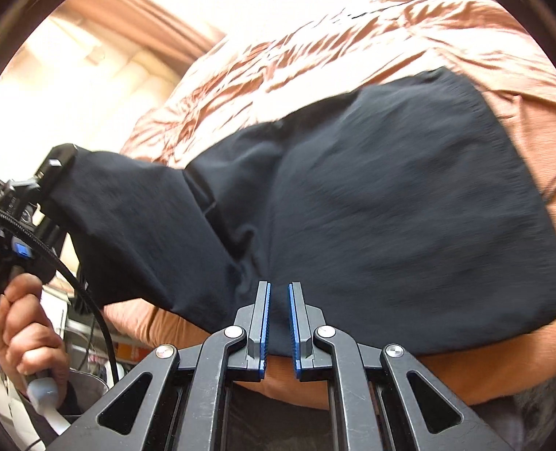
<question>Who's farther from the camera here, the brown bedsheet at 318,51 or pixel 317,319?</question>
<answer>The brown bedsheet at 318,51.</answer>
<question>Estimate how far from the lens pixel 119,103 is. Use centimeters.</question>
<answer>114.6 cm.</answer>
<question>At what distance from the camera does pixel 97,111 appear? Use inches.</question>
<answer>39.9 in.</answer>
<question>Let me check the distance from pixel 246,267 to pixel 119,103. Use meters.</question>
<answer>1.671 m.</answer>
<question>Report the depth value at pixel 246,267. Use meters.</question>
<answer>0.194 m.</answer>
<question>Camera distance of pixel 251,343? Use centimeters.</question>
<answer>7.2 cm.</answer>
